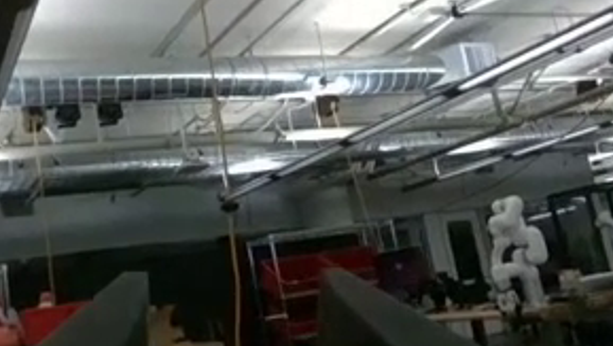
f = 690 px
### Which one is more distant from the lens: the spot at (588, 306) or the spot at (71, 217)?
the spot at (71, 217)

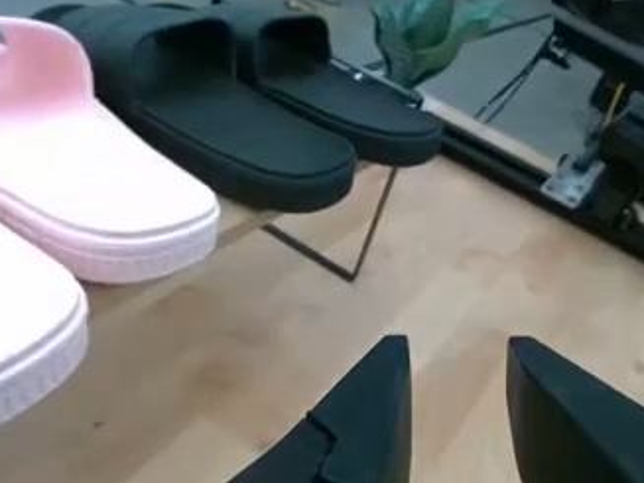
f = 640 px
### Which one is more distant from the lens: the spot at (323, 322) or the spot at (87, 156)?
the spot at (323, 322)

